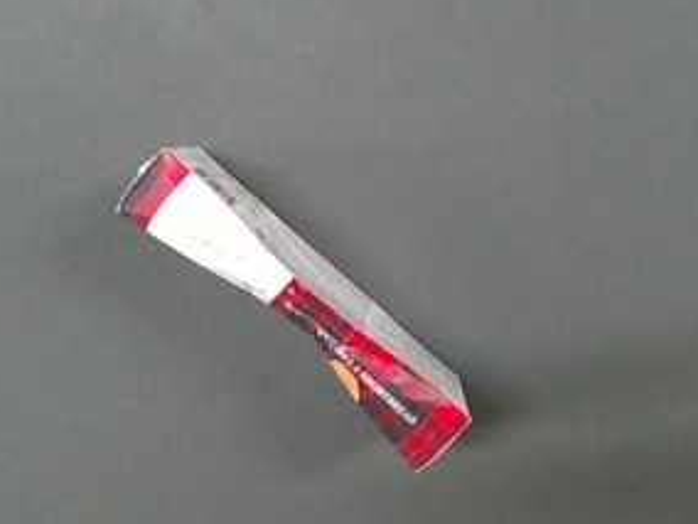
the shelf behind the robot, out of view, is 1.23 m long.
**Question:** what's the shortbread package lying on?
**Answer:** it's lying on a plain grey surface.

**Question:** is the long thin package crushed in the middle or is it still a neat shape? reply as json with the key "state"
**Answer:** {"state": "crushed in the middle"}

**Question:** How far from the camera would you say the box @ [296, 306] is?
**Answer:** 48.3 cm or so.

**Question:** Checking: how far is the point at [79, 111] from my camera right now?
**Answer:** Estimated at 58.5 cm.

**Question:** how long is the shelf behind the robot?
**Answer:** the shelf behind the robot is 1.23 m long.

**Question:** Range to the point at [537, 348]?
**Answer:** About 58.9 cm.

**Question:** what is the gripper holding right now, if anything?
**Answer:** nothing that i can see

